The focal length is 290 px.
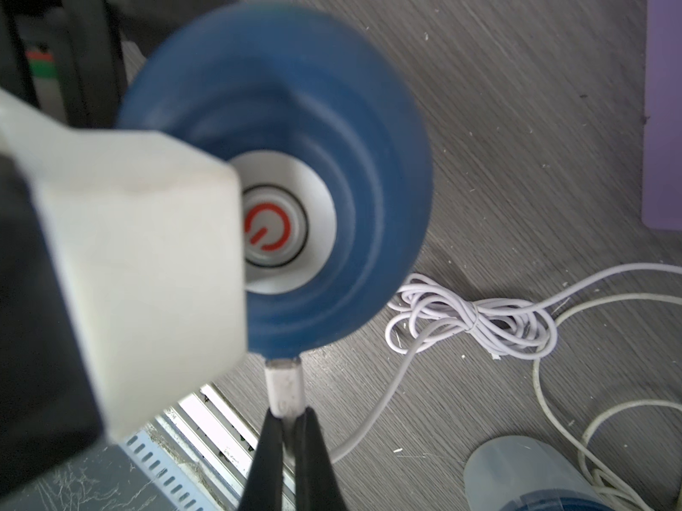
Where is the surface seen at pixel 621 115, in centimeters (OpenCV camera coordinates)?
(17.7, -8.3, 21.3)

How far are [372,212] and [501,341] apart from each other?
0.221m

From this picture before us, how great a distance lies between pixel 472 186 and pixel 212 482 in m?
0.349

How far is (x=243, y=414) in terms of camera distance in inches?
10.29

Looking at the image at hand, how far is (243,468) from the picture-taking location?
270 millimetres

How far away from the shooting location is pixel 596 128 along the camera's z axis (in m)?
0.215

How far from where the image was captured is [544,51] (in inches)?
8.13

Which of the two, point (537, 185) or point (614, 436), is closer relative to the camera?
point (537, 185)

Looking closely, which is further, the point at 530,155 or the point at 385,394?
the point at 385,394

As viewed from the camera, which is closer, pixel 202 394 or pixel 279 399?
pixel 279 399

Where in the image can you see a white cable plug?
(283,384)

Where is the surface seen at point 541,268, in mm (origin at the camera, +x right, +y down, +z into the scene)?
(143, 9, 232)

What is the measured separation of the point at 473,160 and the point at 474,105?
0.111 ft

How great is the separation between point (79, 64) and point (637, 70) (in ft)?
0.964

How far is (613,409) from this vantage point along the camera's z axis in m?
0.248

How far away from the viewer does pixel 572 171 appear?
0.220 meters

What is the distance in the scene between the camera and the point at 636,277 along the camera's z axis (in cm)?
23.2

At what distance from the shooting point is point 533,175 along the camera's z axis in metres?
0.220
